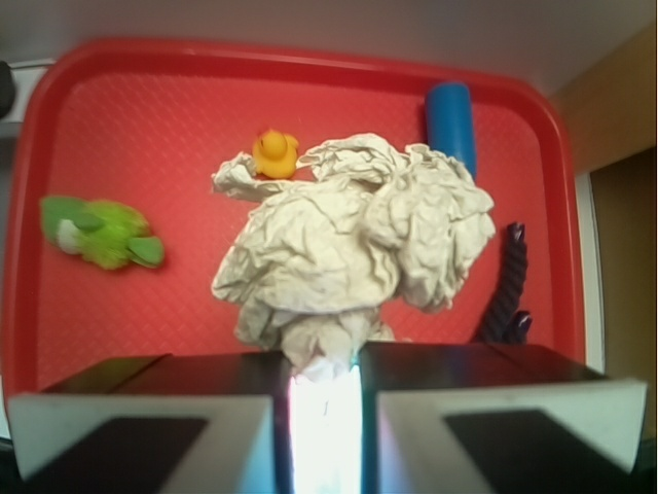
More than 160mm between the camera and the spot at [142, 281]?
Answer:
yes
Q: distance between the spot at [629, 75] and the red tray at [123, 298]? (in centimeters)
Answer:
roughly 38.2cm
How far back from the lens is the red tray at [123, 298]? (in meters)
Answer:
roughly 0.219m
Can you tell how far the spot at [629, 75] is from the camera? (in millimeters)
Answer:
roughly 208mm
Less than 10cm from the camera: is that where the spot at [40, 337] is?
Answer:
no
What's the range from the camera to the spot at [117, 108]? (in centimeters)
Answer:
roughly 23.0cm
